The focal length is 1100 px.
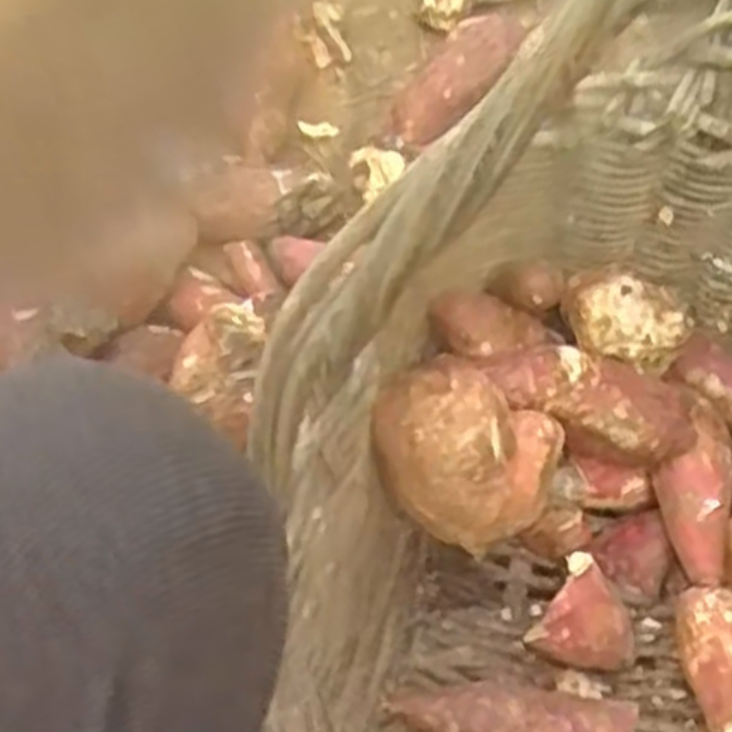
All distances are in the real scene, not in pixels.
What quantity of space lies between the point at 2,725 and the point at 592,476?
490 millimetres

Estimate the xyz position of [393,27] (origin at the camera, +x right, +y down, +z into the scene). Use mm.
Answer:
(28, -319, 1071)

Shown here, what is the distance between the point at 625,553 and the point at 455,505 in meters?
0.137

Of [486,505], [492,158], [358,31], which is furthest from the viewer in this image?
[358,31]

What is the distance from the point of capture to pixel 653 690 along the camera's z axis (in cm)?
65.5

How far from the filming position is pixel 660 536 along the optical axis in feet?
2.241

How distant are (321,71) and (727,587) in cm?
67.2

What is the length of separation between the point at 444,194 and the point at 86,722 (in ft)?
0.641

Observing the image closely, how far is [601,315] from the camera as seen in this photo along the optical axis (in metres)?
0.664

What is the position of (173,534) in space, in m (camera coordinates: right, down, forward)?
(-0.051, 0.045, 0.292)

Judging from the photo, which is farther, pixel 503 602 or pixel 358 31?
pixel 358 31

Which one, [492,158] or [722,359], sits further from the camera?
[722,359]

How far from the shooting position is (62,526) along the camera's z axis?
28.3 cm

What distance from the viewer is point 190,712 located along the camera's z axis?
30.6 cm

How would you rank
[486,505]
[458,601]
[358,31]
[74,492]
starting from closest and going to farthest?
[74,492] → [486,505] → [458,601] → [358,31]

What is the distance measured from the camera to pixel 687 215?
0.651 meters

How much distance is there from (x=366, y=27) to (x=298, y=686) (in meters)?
0.719

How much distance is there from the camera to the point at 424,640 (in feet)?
2.184

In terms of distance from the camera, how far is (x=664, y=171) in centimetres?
63.0

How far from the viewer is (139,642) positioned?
285 mm

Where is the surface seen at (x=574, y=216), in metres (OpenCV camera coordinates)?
(0.128, -0.091, 0.676)

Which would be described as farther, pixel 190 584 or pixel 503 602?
pixel 503 602
